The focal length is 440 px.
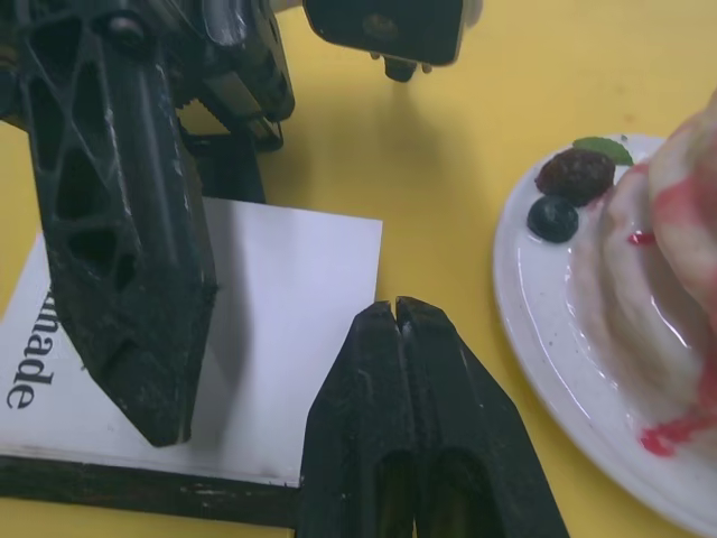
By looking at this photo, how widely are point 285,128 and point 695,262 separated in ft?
0.41

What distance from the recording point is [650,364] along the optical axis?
10.0cm

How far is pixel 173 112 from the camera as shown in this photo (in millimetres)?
72

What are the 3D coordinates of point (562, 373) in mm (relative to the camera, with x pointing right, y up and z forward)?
(52, -28, 112)

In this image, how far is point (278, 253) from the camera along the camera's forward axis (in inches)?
4.17

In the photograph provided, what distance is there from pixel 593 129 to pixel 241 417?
16.8cm

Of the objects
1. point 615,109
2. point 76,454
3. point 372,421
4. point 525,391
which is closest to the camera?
point 372,421

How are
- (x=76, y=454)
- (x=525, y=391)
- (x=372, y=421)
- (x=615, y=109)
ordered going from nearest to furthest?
(x=372, y=421) → (x=76, y=454) → (x=525, y=391) → (x=615, y=109)

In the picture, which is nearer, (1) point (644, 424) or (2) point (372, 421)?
(2) point (372, 421)

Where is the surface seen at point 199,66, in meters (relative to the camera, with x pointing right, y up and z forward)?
(-0.033, 0.042, 0.092)

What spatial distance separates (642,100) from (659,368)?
140mm

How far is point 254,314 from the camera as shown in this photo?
98 millimetres

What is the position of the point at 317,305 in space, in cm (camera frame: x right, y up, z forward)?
(-0.9, -0.9, 10.1)

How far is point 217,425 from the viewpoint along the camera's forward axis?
8.9 centimetres

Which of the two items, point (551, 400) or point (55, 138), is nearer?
point (55, 138)

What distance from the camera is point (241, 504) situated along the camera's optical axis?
8.6cm

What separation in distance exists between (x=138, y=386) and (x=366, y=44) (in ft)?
0.30

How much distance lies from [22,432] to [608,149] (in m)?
0.18

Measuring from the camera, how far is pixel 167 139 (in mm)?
70

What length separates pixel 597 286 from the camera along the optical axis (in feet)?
0.38

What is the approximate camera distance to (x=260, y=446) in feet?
0.29

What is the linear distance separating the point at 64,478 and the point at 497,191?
0.15 meters
